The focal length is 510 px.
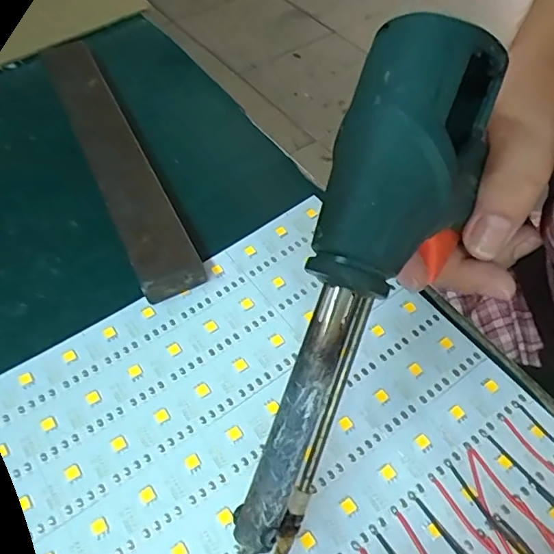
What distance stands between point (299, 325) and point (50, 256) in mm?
131

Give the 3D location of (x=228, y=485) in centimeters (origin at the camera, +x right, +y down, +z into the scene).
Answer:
(-1.9, 7.9, 19.5)

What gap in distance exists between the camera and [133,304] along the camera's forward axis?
24.0cm

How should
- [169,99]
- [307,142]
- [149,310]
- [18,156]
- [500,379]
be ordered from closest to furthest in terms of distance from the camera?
1. [500,379]
2. [149,310]
3. [18,156]
4. [169,99]
5. [307,142]

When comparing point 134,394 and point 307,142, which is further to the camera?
point 307,142

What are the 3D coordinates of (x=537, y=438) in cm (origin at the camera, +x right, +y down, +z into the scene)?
(10.2, 6.3, 20.1)

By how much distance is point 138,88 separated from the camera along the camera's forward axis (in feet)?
1.086

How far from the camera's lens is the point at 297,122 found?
1575 millimetres

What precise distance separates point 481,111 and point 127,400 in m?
0.172

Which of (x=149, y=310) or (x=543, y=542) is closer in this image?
(x=543, y=542)

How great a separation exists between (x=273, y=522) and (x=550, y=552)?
0.342ft

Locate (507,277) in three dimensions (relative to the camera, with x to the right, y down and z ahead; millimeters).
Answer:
(93, 0, 208)

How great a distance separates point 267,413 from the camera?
0.692ft

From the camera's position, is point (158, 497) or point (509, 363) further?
point (509, 363)

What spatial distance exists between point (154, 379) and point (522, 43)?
0.759 feet

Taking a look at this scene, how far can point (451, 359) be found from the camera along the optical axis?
22.2 cm

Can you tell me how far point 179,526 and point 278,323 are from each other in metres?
0.092

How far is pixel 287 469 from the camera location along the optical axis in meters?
0.151

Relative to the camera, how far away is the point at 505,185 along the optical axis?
0.184 metres

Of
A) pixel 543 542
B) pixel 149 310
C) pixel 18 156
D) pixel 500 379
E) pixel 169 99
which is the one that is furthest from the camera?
pixel 169 99

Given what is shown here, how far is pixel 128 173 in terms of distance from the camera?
0.269 metres

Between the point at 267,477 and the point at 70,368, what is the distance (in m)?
0.113

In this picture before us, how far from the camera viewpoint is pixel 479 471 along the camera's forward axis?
0.641ft
